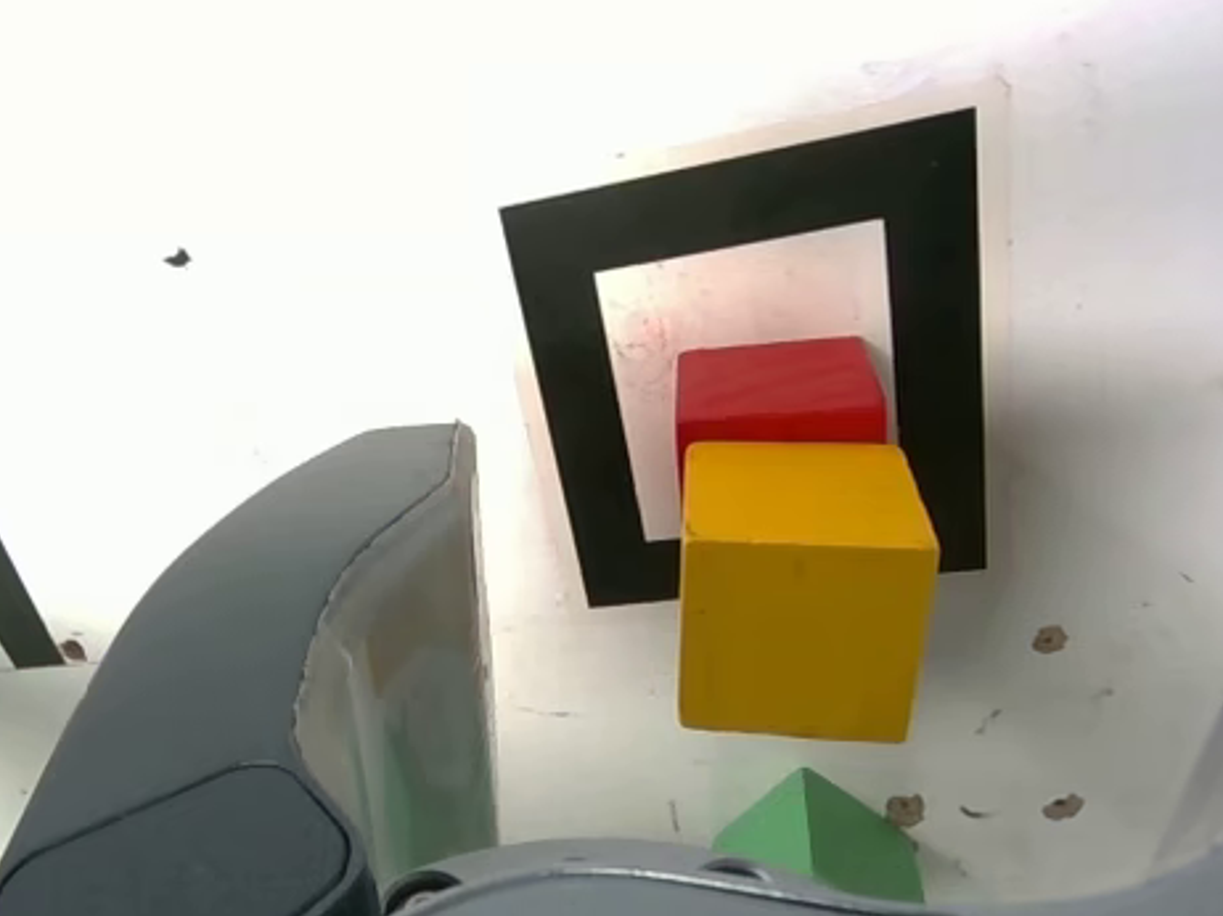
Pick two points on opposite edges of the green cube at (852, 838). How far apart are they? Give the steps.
Real size ≈ 4.7 cm
Edges: (751, 807), (918, 858)
Size in pixels = √((918 - 751)² + (858 - 807)²) = 175 px
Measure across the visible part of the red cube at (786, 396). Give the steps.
Real size ≈ 4.0 cm
Edges: (676, 411), (883, 384)
Size in pixels = √((883 - 676)² + (411 - 384)²) = 209 px
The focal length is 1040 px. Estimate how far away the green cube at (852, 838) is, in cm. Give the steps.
Distance from the camera = focal length · real size / size in pixels = 1040 · 4.7 / 175 = 27.9 cm
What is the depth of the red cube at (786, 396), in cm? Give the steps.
Distance from the camera = focal length · real size / size in pixels = 1040 · 4.0 / 209 = 19.9 cm
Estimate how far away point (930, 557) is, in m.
0.163
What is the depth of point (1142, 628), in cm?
24.7
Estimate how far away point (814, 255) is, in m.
0.221
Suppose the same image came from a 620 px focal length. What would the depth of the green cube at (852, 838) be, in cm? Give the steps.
Distance from the camera = focal length · real size / size in pixels = 620 · 4.7 / 175 = 16.7 cm
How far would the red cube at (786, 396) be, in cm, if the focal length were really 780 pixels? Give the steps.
Distance from the camera = focal length · real size / size in pixels = 780 · 4.0 / 209 = 14.9 cm
